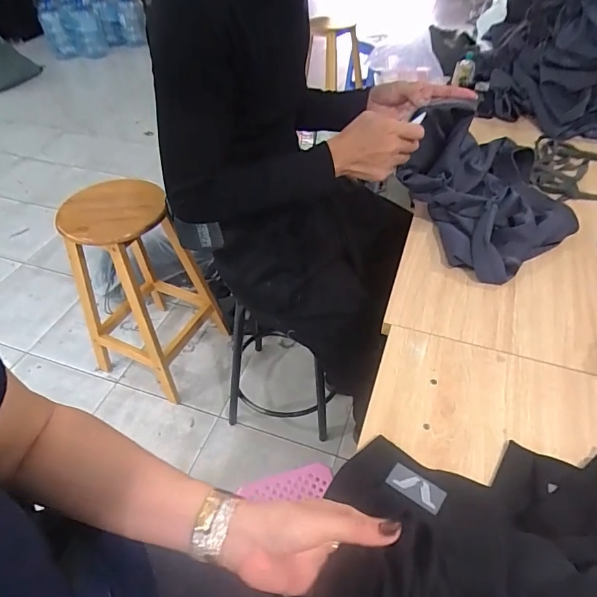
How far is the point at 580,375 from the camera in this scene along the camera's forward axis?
56.0 cm

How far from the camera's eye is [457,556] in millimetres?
380

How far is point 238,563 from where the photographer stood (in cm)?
32.2

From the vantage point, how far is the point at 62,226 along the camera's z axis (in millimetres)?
1045

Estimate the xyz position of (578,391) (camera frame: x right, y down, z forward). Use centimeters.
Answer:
(35.5, 11.8, 54.3)

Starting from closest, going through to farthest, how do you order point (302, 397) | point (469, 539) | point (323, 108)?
point (469, 539) → point (323, 108) → point (302, 397)

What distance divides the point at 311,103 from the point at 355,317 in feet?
1.650

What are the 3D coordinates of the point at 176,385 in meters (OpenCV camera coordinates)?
(-0.403, 0.288, 1.407)

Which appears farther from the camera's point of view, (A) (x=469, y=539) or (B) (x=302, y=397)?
(B) (x=302, y=397)

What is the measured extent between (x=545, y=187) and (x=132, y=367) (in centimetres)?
131.0

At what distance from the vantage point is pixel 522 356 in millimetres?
581

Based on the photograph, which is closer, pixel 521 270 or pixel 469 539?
pixel 469 539

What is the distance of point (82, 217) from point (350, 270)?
0.690 m

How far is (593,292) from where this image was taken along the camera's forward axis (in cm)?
65.9

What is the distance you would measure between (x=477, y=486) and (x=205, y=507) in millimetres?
278

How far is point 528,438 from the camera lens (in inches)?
19.59

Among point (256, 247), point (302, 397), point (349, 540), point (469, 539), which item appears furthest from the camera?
point (302, 397)

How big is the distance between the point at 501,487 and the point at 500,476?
0.019 meters

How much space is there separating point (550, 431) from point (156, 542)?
17.44 inches

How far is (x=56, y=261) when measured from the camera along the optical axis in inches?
76.36

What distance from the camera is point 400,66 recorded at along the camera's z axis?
5.353 feet

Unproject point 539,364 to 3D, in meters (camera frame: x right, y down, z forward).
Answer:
(0.323, 0.088, 0.572)
